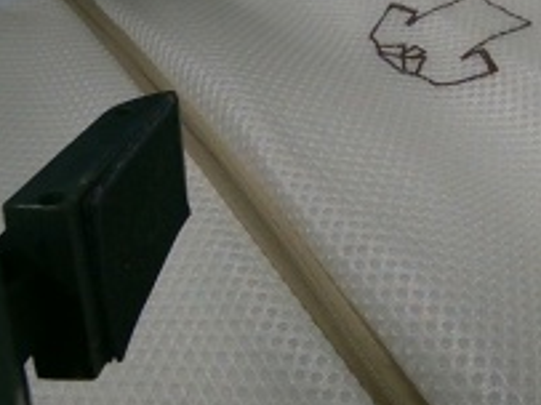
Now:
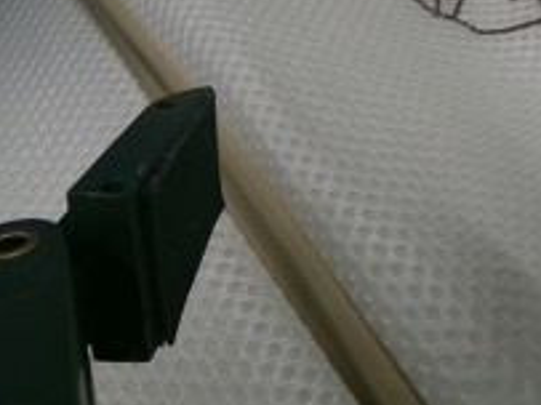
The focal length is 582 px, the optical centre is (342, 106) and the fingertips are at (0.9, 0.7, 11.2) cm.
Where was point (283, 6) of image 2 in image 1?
[281, 65]
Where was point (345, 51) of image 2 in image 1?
[328, 98]
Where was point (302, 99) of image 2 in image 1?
[297, 136]
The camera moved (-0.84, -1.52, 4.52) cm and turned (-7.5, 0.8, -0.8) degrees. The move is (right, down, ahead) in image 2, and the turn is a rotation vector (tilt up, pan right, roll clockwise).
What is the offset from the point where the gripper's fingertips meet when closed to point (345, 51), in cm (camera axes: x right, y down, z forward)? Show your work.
Same point in image 1: (328, 98)
Lens distortion: small
Without the rotation = (328, 98) rotated by (7.5, -0.8, 0.8) degrees = (320, 21)
Parallax in y = 21 - 51 = -30 px
Pixels from centre = 21 - 106 = -85 px
Depth = (focal length · move down - pixels from centre · move ahead) / parallax = (582 · (-1.52) - (-85) · 4.52) / (-30) = (-884.64 - (-384.2)) / (-30) = -500.44 / (-30) = 16.7 cm
Right of the camera = (x - centre x) · depth / focal length = (345 - 342) · 16.7 / 582 = 0.1 cm
Down from the camera = (y - centre y) · depth / focal length = (51 - 106) · 16.7 / 582 = -1.6 cm
From the fingertips = (right, down, depth) - fingertips = (0.1, -1.6, 16.7) - (0.9, 0.7, 11.2) = (-0.8, -2.3, 5.5) cm
Would closing now pinch that exact spot? no
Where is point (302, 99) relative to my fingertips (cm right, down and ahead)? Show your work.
Same point in image 1: (297, 136)
Lens distortion: small
Without the rotation = (297, 136) rotated by (7.5, -0.8, 0.8) degrees = (289, 59)
Parallax in y = 59 - 99 = -40 px
Pixels from centre = 59 - 106 = -47 px
Depth = (focal length · move down - pixels from centre · move ahead) / parallax = (582 · (-1.52) - (-47) · 4.52) / (-40) = (-884.64 - (-212.44)) / (-40) = -672.2 / (-40) = 16.8 cm
Right of the camera = (x - centre x) · depth / focal length = (302 - 342) · 16.8 / 582 = -1.2 cm
Down from the camera = (y - centre y) · depth / focal length = (99 - 106) · 16.8 / 582 = -0.2 cm
From the fingertips = (right, down, depth) - fingertips = (-1.2, -0.2, 16.8) - (0.9, 0.7, 11.2) = (-2.1, -0.9, 5.6) cm
Would closing now pinch that exact spot? no
